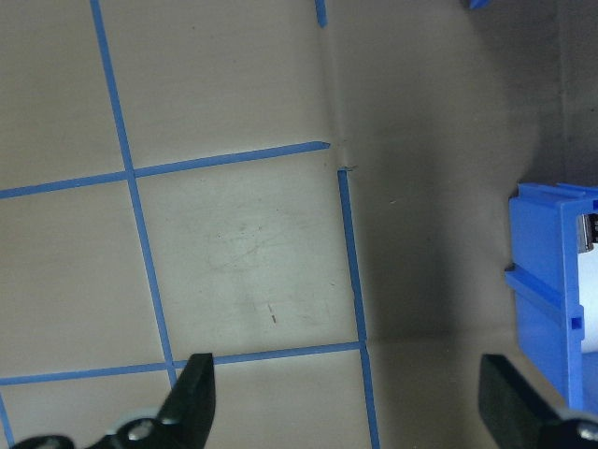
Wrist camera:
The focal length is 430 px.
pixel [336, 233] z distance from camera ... 46.6 cm
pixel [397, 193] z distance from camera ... 45.4 cm
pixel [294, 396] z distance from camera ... 50.5 cm
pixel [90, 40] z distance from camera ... 44.7 cm
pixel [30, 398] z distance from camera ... 53.0 cm
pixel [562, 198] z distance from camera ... 36.0 cm
